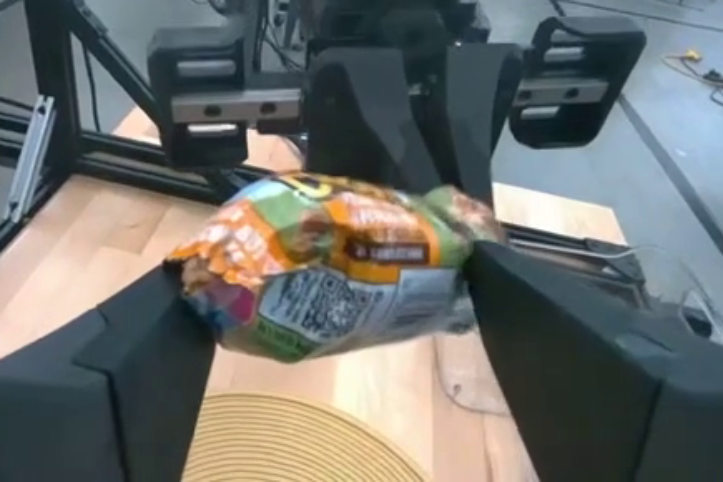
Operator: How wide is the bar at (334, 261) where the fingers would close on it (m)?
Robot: 0.035 m
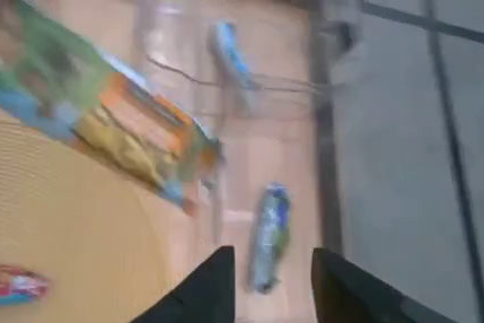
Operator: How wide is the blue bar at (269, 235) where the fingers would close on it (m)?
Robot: 0.041 m
